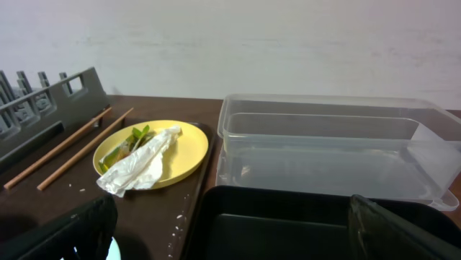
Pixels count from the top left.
Query: How far off are the gripper fingertips from the yellow plate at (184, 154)?
Result: About 0.314 m
Query: Compute the distance along the gripper's forward axis from the finger tips to the white napkin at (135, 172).
Result: About 0.194 m
Query: By how much, and which way, is the white napkin off to the side of the gripper?
Result: Left: 0.130 m
